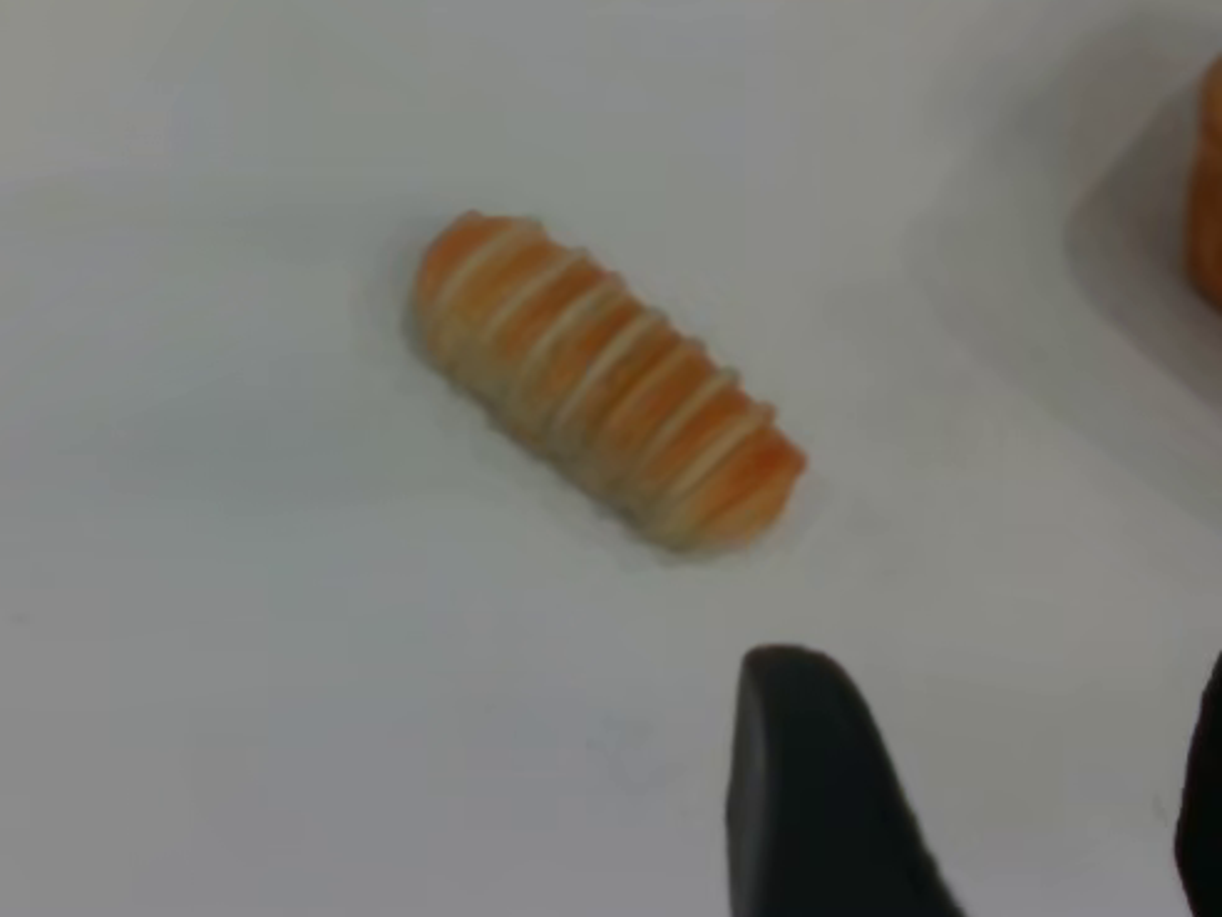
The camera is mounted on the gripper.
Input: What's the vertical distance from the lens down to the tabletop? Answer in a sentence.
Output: The lens's height over the tabletop is 46.5 cm.
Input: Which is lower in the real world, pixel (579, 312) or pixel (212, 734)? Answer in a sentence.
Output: The one that's lower is pixel (212, 734).
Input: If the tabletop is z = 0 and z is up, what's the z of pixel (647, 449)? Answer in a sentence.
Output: Measured up from the tabletop, pixel (647, 449) is at 3.7 cm.
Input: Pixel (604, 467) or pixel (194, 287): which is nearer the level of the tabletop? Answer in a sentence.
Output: The one that's lower is pixel (194, 287).
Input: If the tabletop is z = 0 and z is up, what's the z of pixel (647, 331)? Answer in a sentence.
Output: Pixel (647, 331) is 3.8 cm above the tabletop.
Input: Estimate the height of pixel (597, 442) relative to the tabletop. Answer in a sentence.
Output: Pixel (597, 442) is 2.9 cm above the tabletop.
